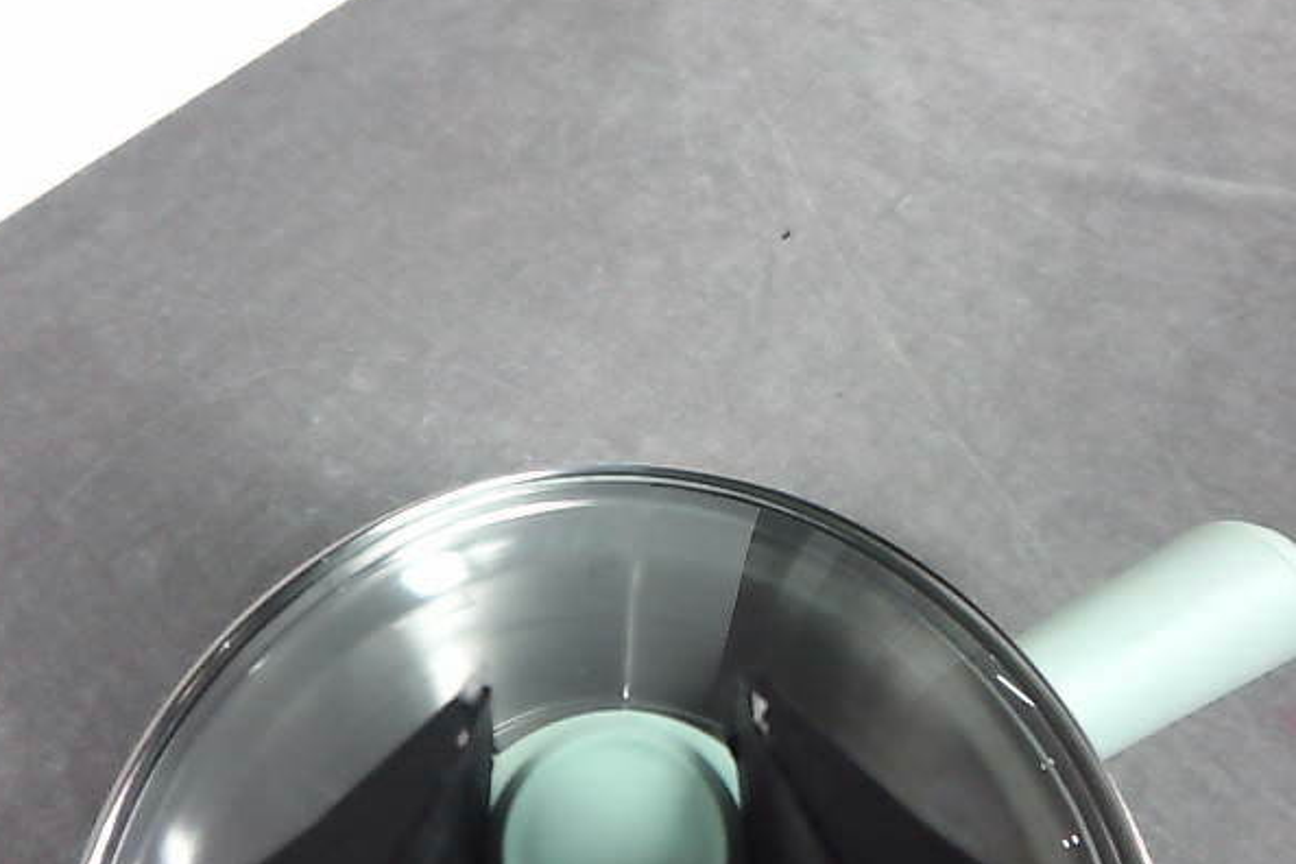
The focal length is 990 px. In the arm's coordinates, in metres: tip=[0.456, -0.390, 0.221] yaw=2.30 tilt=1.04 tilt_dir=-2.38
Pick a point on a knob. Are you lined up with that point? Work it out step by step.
Knob: at (616, 858)
Going straight down, the gripper lands at: (622, 712)
Error right in the picture ~ 0.000 m
Error up in the picture ~ -0.018 m
Picture right, in the arm's axes = (cos(yaw), sin(yaw)) = (cos(2.30), sin(2.30)) = (-0.666, 0.746)
Picture up, in the arm's axes = (-sin(yaw), cos(yaw)) = (-0.746, -0.666)
Move = error right * picture right + error up * picture up = 0.000 * (-0.666, 0.746) + (-0.018) * (-0.746, -0.666) = (0.013, 0.012) m
Goal = tip + move = (0.456, -0.390) + (0.013, 0.012) = (0.469, -0.378) m
Distance to move = sqrt(0.013**2 + 0.012**2) = 0.018 m
Lined up (within 0.02 m)? 0.018 < 0.02, so yes
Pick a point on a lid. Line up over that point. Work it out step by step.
Lid: at (557, 603)
Going straight down, the gripper lands at: (622, 712)
Error right in the picture ~ -0.015 m
Error up in the picture ~ 0.047 m
Picture right, in the arm's axes = (cos(yaw), sin(yaw)) = (cos(2.30), sin(2.30)) = (-0.666, 0.746)
Picture up, in the arm's axes = (-sin(yaw), cos(yaw)) = (-0.746, -0.666)
Move = error right * picture right + error up * picture up = -0.015 * (-0.666, 0.746) + 0.047 * (-0.746, -0.666) = (-0.025, -0.042) m
Goal = tip + move = (0.456, -0.390) + (-0.025, -0.042) = (0.431, -0.432) m
Distance to move = sqrt((-0.025)**2 + (-0.042)**2) = 0.049 m
Lined up before the move (within 0.02 m)? 0.049 >= 0.02, so no
